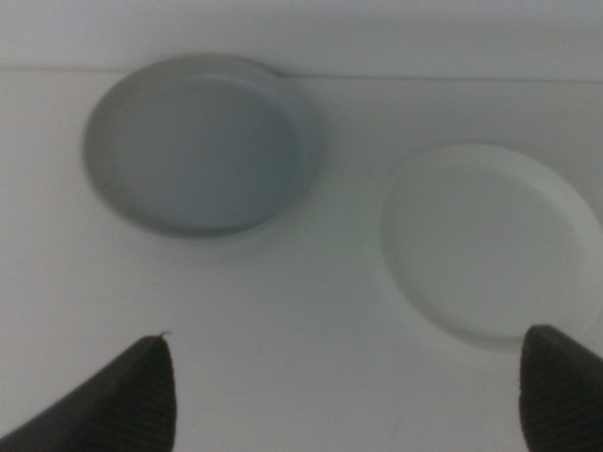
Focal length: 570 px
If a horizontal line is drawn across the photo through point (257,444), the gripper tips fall above it.
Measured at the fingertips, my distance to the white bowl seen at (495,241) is 37.1 cm.
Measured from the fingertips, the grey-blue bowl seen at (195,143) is 39.9 cm away.
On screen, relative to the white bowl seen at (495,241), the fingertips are lower.
